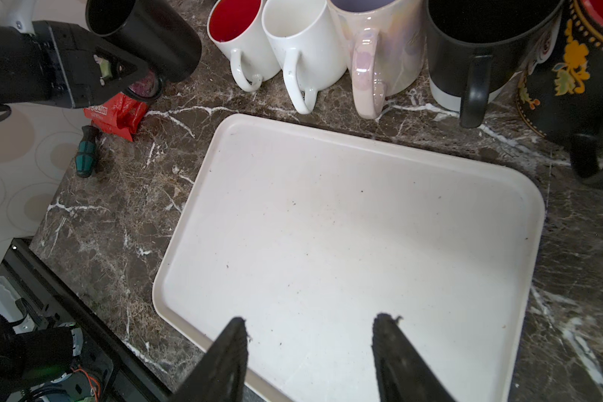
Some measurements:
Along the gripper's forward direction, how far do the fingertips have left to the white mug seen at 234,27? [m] 0.347
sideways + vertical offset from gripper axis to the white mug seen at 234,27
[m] left 0.102 / up 0.112
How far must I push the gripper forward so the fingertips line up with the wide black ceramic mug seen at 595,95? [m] 0.112
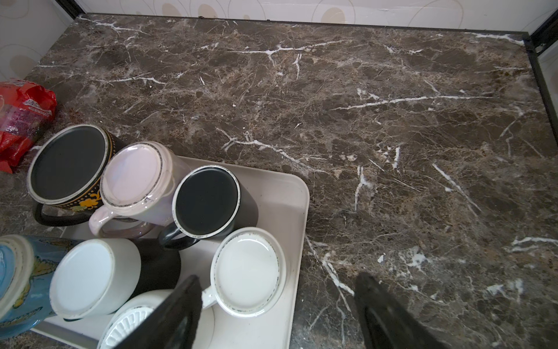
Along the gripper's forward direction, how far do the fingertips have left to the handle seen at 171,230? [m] 0.111
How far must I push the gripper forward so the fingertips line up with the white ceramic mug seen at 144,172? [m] 0.132
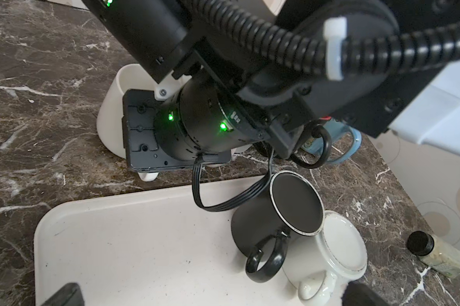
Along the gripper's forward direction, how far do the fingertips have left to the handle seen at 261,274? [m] 0.135
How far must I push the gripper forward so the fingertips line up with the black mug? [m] 0.166
